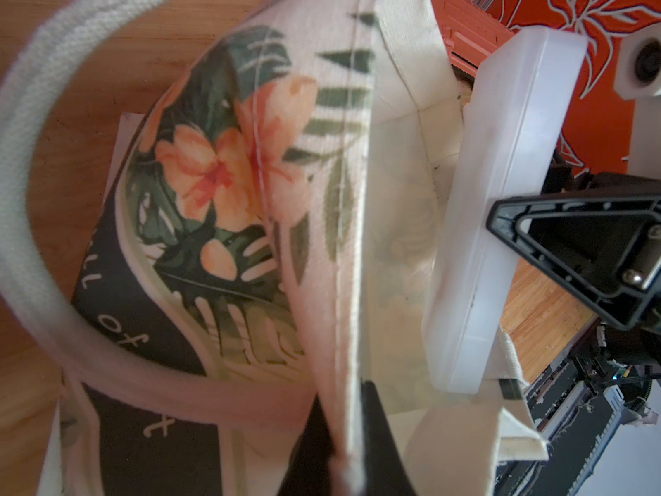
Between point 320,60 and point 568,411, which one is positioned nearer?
point 320,60

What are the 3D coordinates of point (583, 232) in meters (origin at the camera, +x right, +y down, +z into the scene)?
(0.135, -0.008, 0.142)

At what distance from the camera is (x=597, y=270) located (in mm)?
140

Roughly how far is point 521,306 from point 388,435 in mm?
468

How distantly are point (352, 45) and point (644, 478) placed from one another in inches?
27.41

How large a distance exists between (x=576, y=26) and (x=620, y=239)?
765mm

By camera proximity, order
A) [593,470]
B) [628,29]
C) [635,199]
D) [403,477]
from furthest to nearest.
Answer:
[628,29], [593,470], [635,199], [403,477]

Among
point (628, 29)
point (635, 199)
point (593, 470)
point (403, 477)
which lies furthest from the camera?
point (628, 29)

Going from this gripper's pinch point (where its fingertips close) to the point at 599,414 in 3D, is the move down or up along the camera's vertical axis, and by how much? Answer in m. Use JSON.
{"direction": "down", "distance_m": 0.194}

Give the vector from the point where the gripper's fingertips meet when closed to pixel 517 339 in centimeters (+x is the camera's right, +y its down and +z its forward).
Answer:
(28.1, 8.2, 31.7)

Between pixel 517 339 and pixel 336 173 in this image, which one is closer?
pixel 336 173

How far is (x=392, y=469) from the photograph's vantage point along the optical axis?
0.209 ft

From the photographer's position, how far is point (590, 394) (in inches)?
16.76

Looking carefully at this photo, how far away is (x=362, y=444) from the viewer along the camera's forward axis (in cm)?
6.9

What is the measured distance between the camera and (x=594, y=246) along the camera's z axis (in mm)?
140

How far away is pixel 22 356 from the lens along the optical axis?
9.39 inches

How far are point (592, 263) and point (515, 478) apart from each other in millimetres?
344

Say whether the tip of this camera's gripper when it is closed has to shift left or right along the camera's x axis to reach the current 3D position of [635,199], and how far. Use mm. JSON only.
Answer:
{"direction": "right", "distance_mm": 141}

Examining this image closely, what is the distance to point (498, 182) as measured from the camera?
0.480 feet

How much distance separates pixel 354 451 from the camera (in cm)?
6.7

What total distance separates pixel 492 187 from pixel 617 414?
54.3 cm

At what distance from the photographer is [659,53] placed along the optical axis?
0.426 ft

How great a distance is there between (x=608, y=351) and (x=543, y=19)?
699mm

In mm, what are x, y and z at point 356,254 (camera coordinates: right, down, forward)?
(8, 2, 79)

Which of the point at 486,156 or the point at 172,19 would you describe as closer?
the point at 486,156

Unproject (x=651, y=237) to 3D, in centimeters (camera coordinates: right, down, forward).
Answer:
(15.0, -0.5, 12.2)

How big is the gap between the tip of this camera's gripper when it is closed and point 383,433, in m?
0.026
